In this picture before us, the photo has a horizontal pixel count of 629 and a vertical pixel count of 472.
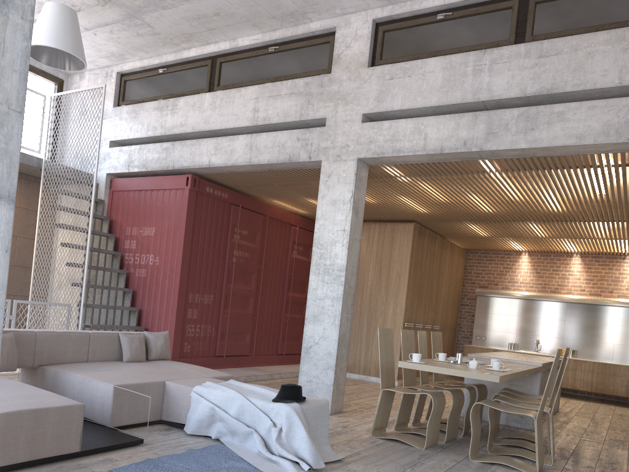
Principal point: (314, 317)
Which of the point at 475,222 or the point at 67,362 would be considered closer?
the point at 67,362

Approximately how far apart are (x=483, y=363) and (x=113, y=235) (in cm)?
632

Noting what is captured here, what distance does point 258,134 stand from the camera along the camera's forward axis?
299 inches

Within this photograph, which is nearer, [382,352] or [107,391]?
[107,391]

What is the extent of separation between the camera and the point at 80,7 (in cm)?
746

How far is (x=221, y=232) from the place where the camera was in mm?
9144

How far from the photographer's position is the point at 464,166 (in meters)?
6.63

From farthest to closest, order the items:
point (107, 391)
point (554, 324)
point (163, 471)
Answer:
point (554, 324)
point (107, 391)
point (163, 471)

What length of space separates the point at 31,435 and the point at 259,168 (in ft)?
17.1

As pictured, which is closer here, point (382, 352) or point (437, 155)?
point (382, 352)

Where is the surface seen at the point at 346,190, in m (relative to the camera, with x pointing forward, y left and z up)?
(6.82, -0.40, 1.61)

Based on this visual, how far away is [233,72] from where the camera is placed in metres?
8.02

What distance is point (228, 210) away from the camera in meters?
9.25

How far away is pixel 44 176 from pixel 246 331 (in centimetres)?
436

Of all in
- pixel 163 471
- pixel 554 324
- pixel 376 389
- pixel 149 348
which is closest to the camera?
pixel 163 471

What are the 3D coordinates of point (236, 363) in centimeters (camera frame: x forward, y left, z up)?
(980, 142, -84)

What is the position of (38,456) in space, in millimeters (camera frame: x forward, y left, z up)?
(3763, 1929, -976)

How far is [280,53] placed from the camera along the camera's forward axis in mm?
7582

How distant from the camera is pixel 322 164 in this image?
7.03 m

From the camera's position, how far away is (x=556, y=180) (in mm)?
6921

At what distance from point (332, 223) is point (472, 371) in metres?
2.77

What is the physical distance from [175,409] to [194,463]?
1246mm

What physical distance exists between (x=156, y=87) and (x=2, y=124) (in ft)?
24.7
